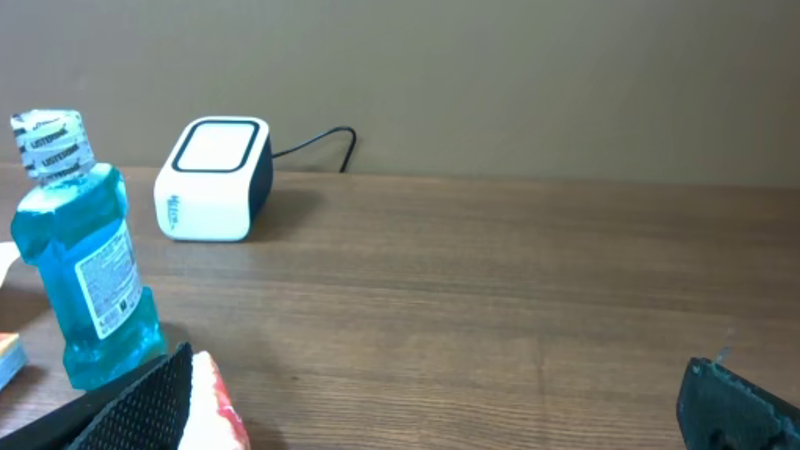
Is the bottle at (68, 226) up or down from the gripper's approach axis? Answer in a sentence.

To aim directly at the bottle at (68, 226), the end effector must shift, in its own frame, down.

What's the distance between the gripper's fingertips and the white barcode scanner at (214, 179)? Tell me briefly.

Looks like 43.2 cm.

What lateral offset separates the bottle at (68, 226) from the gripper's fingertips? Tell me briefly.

About 20.0 cm to the left, I think.

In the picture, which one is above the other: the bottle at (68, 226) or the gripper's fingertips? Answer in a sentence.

The bottle at (68, 226) appears above the gripper's fingertips in the picture.

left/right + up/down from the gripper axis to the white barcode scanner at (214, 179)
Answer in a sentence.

The gripper should go 20.7 cm to the left and 11.2 cm down.

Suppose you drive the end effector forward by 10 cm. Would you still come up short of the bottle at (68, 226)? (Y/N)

Y

